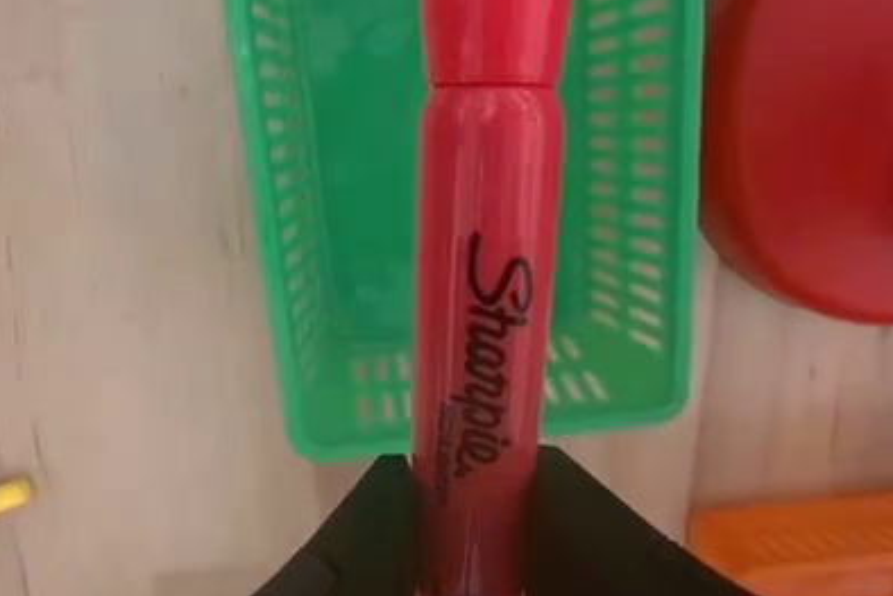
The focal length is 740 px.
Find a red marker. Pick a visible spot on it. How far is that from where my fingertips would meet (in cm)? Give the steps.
Where the fingertips would meet: pixel (457, 484), depth ≈ 10.9 cm
Red marker: pixel (477, 307), depth ≈ 8.2 cm
Ahead = object depth − fingertip depth = 8.2 − 10.9 = -2.7 cm
Right of the fingertips ≈ 0.0 cm
Down from the fingertips ≈ -2.4 cm
Distance = √(ahead² + right² + down²) = √((-2.7)² + 0.0² + (-2.4)²) = 3.6 cm
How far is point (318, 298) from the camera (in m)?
0.238
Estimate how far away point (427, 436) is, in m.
0.088
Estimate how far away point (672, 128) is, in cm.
18.8
